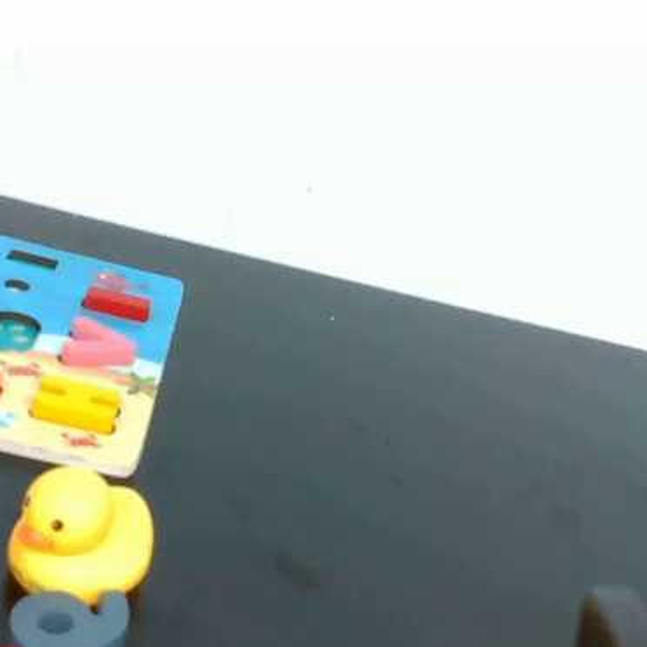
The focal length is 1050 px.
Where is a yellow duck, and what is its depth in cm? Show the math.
Location: (79, 534)
Edges: (17, 520), (152, 554)
Apparent size = √((152 - 17)² + (554 - 520)²) = 139 px
True size ≈ 4.4 cm
Depth = focal length · true size / apparent size = 1050 · 4.4 / 139 = 33.2 cm
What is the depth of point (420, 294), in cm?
59.0
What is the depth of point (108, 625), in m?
0.306
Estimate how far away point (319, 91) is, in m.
0.543
